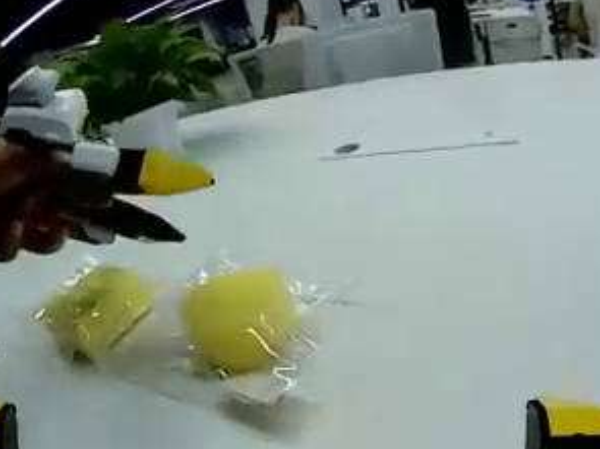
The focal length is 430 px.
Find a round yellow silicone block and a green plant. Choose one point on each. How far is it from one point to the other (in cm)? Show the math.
Round yellow silicone block: at (238, 317), depth: about 27.2 cm
Green plant: at (143, 66), depth: about 78.6 cm
Difference across the image: about 44.0 cm
Depth difference = 78.6 - 27.2 = 51.4 cm
Distance = sqrt(difference across the image^2 + depth difference^2) = sqrt(44.0^2 + 51.4^2) = 67.7 cm
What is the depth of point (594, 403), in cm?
16.4
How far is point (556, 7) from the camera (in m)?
2.387
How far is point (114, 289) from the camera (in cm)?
36.0
